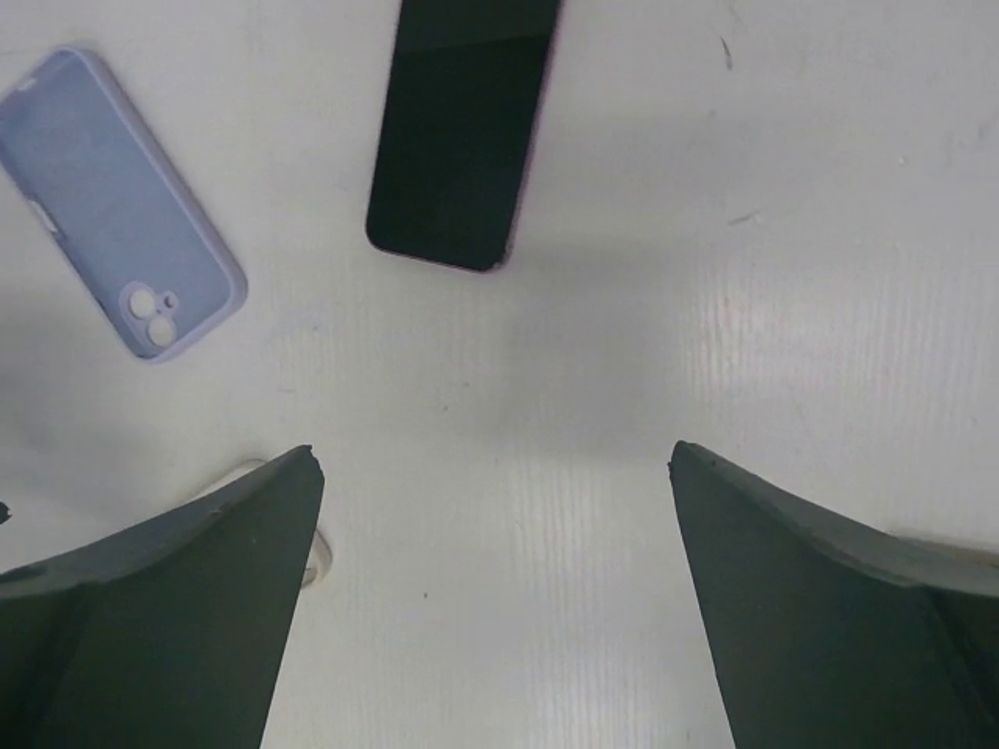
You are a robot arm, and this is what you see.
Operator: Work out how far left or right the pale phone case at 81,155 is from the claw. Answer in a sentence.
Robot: Relative to the jaws, the side-to-side position of the pale phone case at 81,155 is 21 cm left.
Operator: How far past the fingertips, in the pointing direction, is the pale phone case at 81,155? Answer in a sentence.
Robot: The gripper's remaining advance to be level with the pale phone case at 81,155 is 21 cm.
